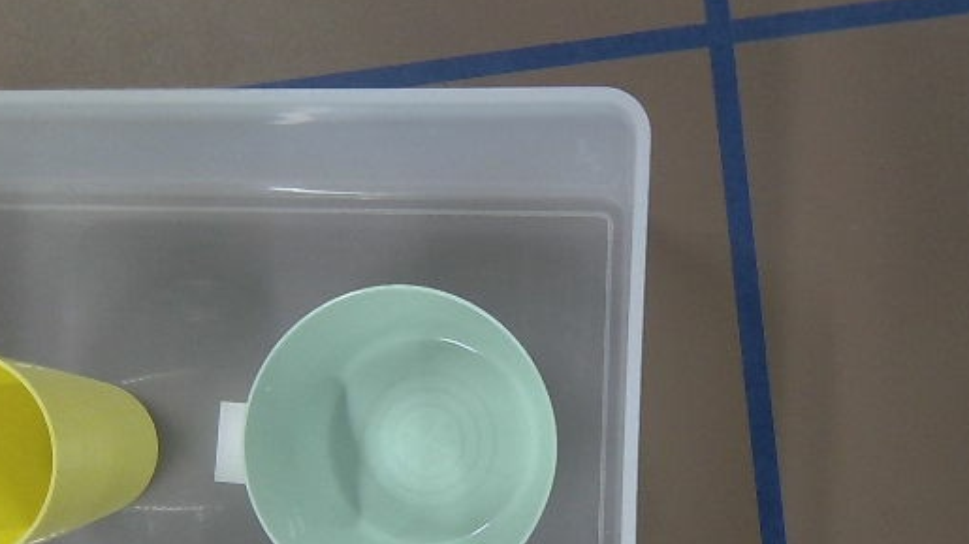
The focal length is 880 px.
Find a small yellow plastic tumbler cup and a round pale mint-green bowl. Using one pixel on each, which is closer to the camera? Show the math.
Small yellow plastic tumbler cup: at (63, 441), depth ≈ 31.2 cm
Round pale mint-green bowl: at (401, 415), depth ≈ 37.1 cm
Comparison: 31.2 < 37.1
Closer: small yellow plastic tumbler cup
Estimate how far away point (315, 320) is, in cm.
32.8
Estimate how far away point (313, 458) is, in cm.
36.6
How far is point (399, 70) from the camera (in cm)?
37.6
